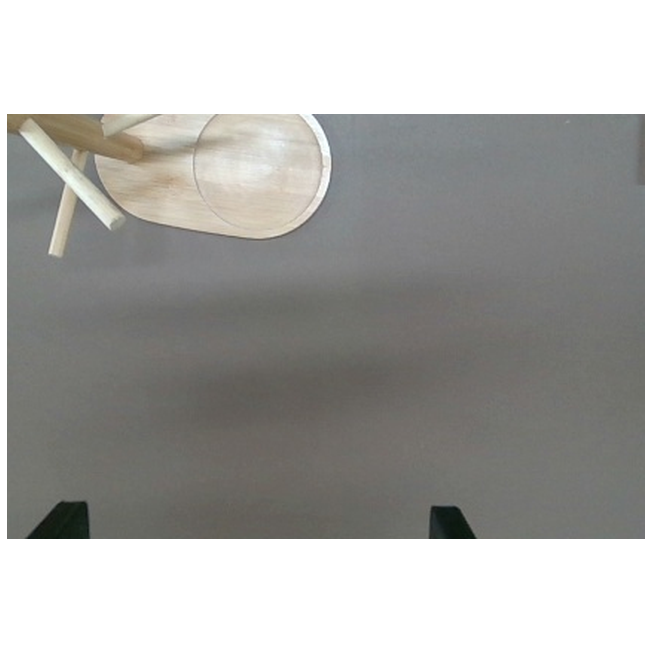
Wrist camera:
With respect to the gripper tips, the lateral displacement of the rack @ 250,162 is 4 centimeters to the left.
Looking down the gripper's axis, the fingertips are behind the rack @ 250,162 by 39 centimeters.
